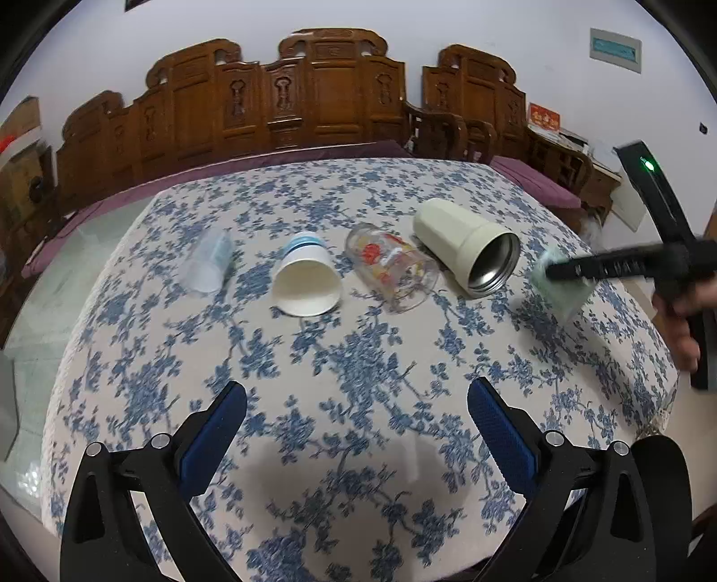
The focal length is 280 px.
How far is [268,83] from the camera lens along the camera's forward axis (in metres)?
0.934

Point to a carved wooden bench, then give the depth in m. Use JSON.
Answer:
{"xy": [291, 103], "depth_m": 1.018}

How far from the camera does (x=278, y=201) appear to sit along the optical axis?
0.483 metres

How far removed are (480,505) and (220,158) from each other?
58.40 inches

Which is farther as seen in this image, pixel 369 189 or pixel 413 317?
pixel 369 189

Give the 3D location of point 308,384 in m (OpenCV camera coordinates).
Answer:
(-0.044, 0.072, 0.237)

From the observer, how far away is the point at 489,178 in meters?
0.641

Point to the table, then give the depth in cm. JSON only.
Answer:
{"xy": [359, 358], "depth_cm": 25.8}

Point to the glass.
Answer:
(392, 273)

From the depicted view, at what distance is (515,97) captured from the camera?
1.097 metres

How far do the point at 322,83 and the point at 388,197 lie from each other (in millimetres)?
998

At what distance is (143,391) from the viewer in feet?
0.692

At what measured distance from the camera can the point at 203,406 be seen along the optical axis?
211 mm

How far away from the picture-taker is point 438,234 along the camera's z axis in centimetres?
32.0

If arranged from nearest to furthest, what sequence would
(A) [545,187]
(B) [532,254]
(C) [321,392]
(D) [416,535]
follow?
(D) [416,535]
(C) [321,392]
(B) [532,254]
(A) [545,187]

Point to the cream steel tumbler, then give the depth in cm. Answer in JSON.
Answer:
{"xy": [466, 246], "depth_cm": 27.7}

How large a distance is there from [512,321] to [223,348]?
32.8 cm

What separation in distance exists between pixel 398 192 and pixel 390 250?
0.297 meters

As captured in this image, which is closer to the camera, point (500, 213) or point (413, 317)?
point (413, 317)

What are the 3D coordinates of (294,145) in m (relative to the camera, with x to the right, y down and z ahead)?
(-0.304, -0.760, 1.134)

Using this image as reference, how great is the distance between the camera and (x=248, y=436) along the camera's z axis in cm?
19.8
